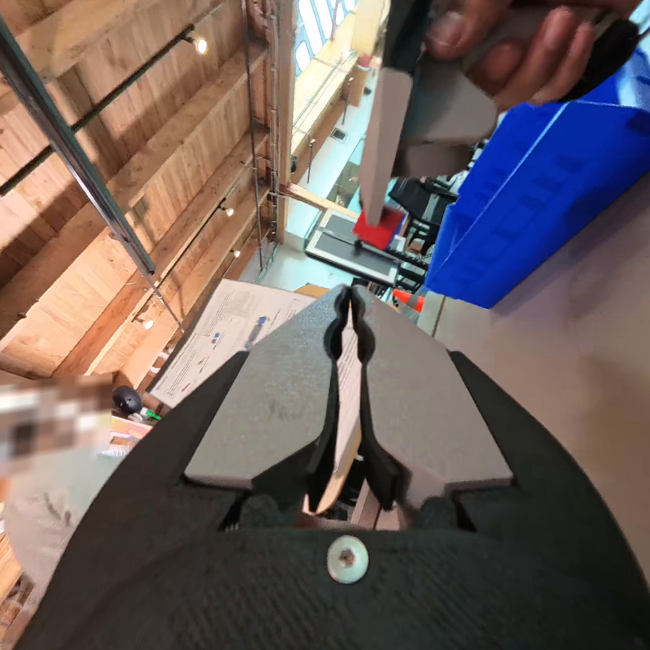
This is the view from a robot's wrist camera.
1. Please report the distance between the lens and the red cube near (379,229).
It's about 17.6 centimetres away.
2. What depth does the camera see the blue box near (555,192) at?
31.9 centimetres.
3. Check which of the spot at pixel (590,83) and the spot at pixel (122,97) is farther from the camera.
The spot at pixel (122,97) sits farther back.
